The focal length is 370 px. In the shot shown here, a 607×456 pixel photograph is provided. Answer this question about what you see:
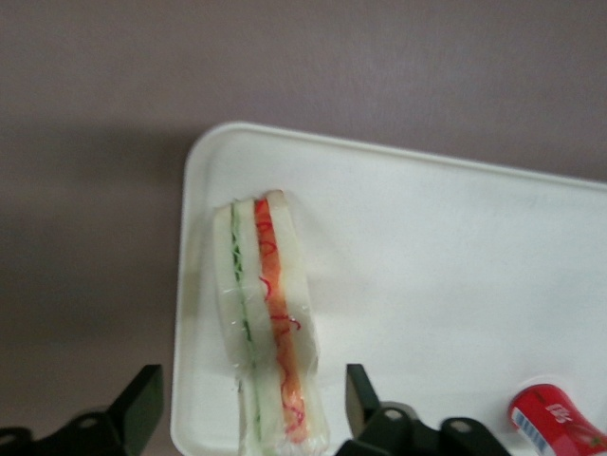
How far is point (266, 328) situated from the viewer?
0.20 meters

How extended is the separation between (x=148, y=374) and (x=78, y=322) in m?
0.13

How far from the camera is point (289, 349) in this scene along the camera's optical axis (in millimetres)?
199

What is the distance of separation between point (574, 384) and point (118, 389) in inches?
13.66

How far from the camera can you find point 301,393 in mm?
194

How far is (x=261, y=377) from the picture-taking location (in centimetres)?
19.8

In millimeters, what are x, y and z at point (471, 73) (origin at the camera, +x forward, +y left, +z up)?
(217, -98, 94)

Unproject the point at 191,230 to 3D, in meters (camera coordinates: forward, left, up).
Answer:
(0.213, 0.067, 0.002)

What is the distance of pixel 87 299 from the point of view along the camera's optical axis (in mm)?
226

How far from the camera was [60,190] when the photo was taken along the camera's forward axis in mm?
202

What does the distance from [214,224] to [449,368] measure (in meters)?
0.20

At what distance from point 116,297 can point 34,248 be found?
0.05m

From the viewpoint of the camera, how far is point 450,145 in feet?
0.74

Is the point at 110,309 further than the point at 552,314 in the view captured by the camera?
No

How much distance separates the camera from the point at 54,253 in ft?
0.71

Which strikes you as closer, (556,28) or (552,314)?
(556,28)

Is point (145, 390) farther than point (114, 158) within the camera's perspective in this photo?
No
